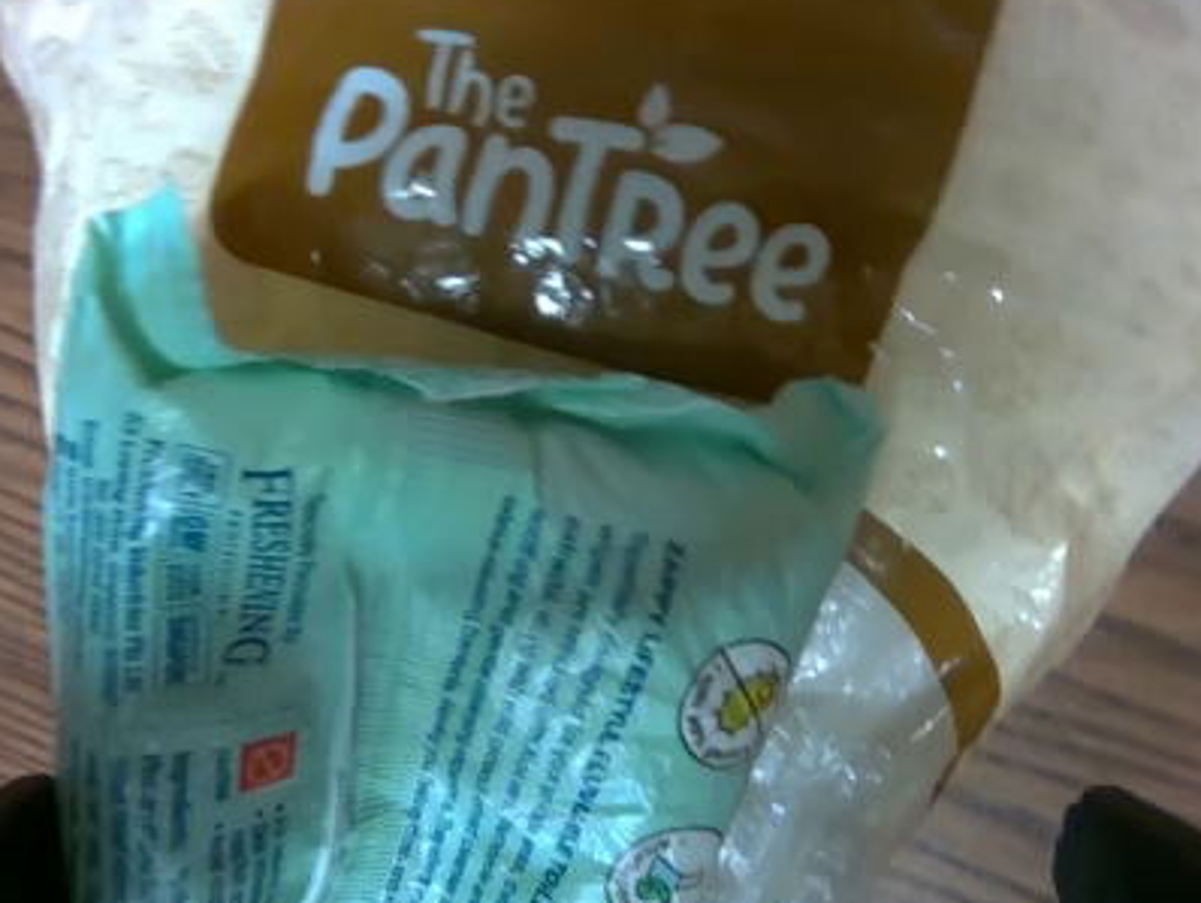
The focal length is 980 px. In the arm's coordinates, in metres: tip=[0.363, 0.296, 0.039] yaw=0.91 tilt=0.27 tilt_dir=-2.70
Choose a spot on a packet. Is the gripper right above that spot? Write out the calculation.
Packet: at (1087, 191)
Where the gripper would land: (669, 630)
Gap right in the picture: about 0.045 m
Gap up in the picture: about 0.060 m
Picture right, in the arm's axes = (cos(yaw), sin(yaw)) = (cos(0.91), sin(0.91)) = (0.614, 0.790)
Picture up, in the arm's axes = (-sin(yaw), cos(yaw)) = (-0.790, 0.614)
Move = gap right * picture right + gap up * picture up = 0.045 * (0.614, 0.790) + 0.060 * (-0.790, 0.614) = (-0.020, 0.072) m
Goal = tip + move = (0.363, 0.296) + (-0.020, 0.072) = (0.343, 0.368) m
Distance to move = sqrt((-0.020)^2 + 0.072^2) = 0.075 m
Lined up (within 0.02 m)? 0.075 >= 0.02, so no
